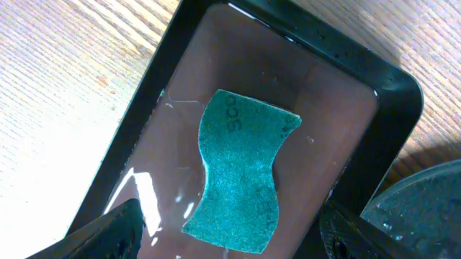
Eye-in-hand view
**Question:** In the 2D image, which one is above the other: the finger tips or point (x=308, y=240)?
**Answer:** The finger tips

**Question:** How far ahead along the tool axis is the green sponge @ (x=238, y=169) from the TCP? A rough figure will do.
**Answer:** 3 inches

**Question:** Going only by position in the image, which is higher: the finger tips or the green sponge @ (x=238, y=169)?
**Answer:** The green sponge @ (x=238, y=169)

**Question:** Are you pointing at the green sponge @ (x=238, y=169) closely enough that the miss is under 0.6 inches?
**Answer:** No

